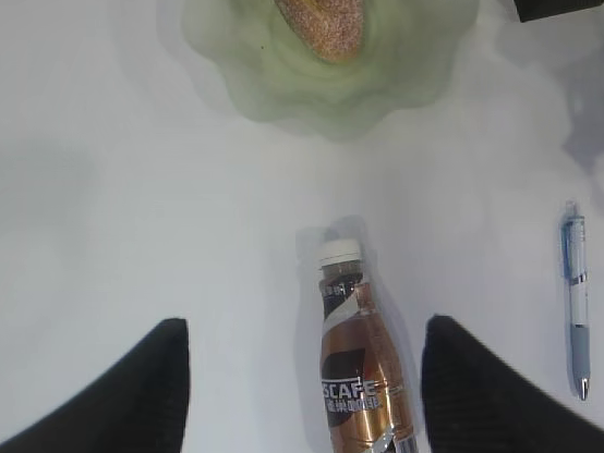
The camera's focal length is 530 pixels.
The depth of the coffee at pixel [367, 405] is 359 mm.
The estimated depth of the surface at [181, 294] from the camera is 423 mm.
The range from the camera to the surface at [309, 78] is 444 mm.
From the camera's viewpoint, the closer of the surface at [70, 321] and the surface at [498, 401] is the surface at [498, 401].
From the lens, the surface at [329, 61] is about 424 mm away.
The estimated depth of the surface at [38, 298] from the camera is 421 mm.
